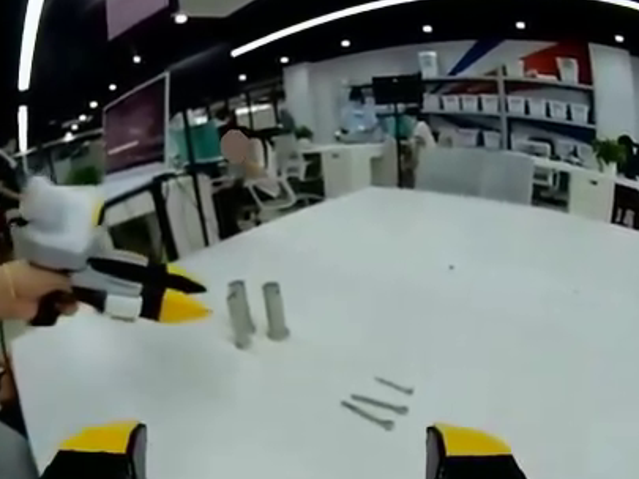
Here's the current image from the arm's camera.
Question: What is the range offset of the spot at (253, 90) behind the cotter pins near (377, 402)? Roughly is fine.
Answer: 563 centimetres

Question: If I drew a straight line from the cotter pins near (377, 402) to the spot at (349, 276), how long would it be? Roughly is fine.
Answer: 27 centimetres

Question: In the actual world, the spot at (294, 441) is how far from the metal pins near (240, 311)? Roughly is fine.
Answer: 18 centimetres

Question: Which is more close to camera, the metal pins near (240, 311) or the spot at (89, 416)?
Answer: The spot at (89, 416)

Question: Do you think the spot at (349, 276) or the spot at (411, 125) is closer to the camera?
Answer: The spot at (349, 276)

Question: The spot at (351, 148) — depth? Roughly is fine.
Answer: 354 centimetres

